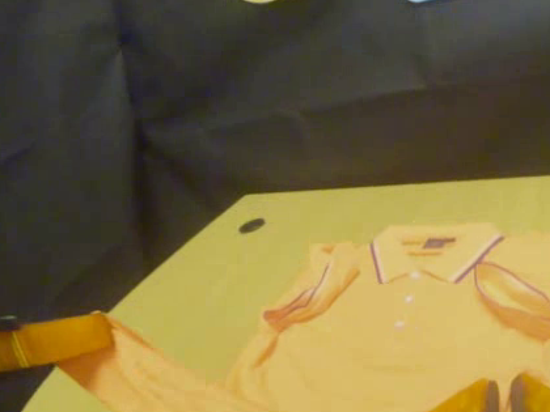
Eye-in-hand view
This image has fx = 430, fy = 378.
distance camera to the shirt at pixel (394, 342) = 387 mm
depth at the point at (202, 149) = 1039 mm
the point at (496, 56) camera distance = 542 mm
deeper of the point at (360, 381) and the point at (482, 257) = the point at (482, 257)
